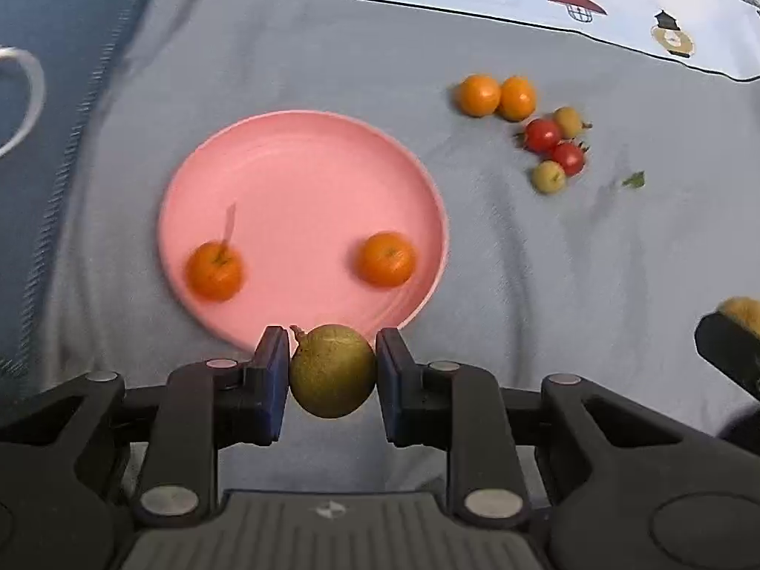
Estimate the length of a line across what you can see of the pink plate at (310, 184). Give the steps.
True span ≈ 20.2 cm
Edges: (158, 237), (447, 220)
Span in pixels = sqrt((447 - 158)^2 + (237 - 220)^2) = 289 px
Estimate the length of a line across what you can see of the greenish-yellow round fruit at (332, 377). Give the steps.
True span ≈ 2.3 cm
Edges: (332, 324), (332, 418)
Span in pixels = 418 - 324 = 94 px
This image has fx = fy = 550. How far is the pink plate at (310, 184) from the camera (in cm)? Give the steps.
Distance from the camera = focal length * true span / span in pixels = 550 * 20.2 / 289 = 38.4 cm
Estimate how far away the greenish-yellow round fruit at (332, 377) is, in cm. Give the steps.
Distance from the camera = focal length * true span / span in pixels = 550 * 2.3 / 94 = 13.5 cm
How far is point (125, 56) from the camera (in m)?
0.473
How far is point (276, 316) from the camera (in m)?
0.359
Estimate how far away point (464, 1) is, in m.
0.570
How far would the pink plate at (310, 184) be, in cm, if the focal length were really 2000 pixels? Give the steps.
Distance from the camera = focal length * true span / span in pixels = 2000 * 20.2 / 289 = 139.8 cm
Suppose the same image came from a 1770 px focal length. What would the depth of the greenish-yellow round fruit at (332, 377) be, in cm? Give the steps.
Distance from the camera = focal length * true span / span in pixels = 1770 * 2.3 / 94 = 43.3 cm
